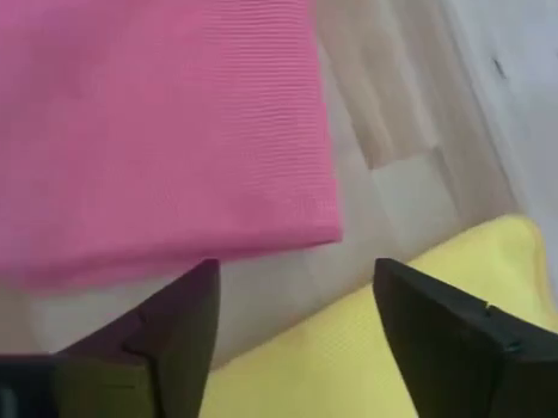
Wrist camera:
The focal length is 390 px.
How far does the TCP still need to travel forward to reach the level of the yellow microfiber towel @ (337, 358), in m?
0.014
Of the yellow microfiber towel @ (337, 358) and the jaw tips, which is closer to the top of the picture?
the jaw tips
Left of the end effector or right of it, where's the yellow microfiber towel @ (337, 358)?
right
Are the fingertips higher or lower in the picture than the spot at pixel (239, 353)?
higher
